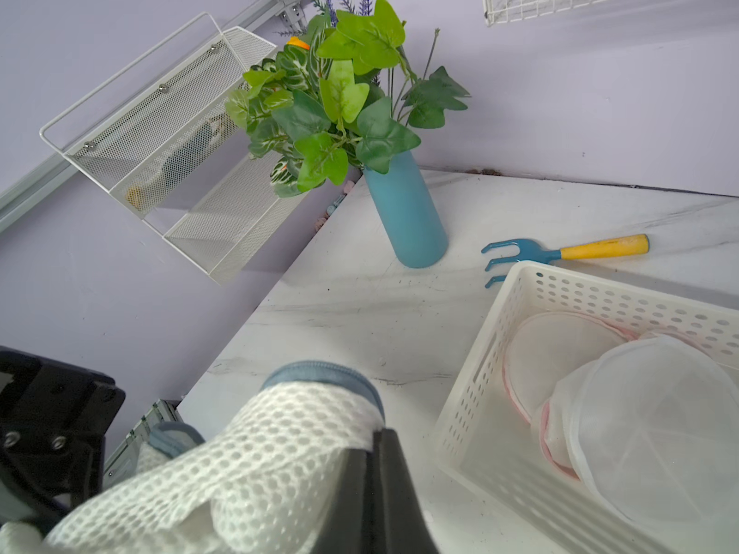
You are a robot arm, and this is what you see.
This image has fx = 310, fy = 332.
[INFO] sensor-to-pixel (88, 55) distance (millimetres): 449
[INFO] more distant: pixel (126, 140) or pixel (3, 359): pixel (126, 140)
[INFO] pixel (271, 483) range from camera (millimetres): 88
[INFO] pixel (272, 415) vs pixel (65, 260) nearer: pixel (272, 415)
[INFO] pixel (65, 260)–pixel (126, 140) distance (millimetres): 206
